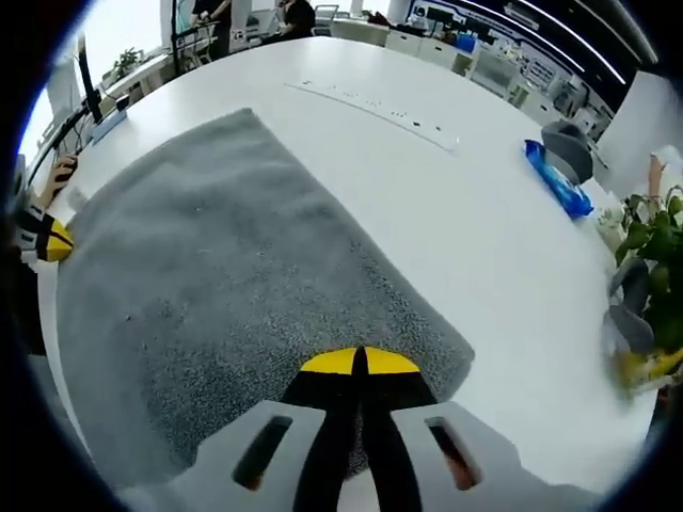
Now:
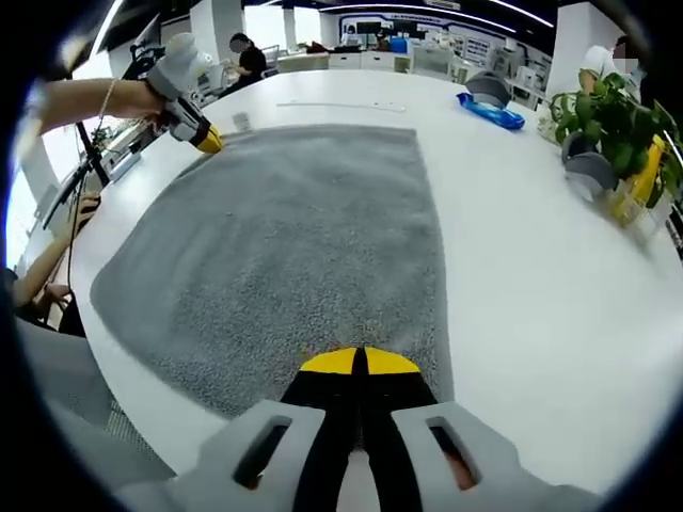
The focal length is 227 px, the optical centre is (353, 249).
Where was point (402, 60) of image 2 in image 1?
[464, 59]
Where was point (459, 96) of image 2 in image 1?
[527, 142]
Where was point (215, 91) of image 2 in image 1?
[261, 35]
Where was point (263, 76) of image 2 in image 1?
[312, 32]
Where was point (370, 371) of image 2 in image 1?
on the gripper
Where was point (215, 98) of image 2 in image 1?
[258, 43]
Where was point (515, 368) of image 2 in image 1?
out of view
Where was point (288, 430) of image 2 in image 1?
on the gripper
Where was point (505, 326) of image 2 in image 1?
out of view
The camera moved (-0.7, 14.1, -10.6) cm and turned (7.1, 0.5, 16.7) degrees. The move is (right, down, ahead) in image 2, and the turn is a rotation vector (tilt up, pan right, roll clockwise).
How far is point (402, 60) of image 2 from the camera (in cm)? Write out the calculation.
Same point in image 1: (464, 59)
Lens distortion: too large to triangulate
Depth ≈ 188.8 cm
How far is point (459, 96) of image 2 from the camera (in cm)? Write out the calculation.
Same point in image 1: (527, 142)
Lens distortion: too large to triangulate
Depth ≈ 42.9 cm
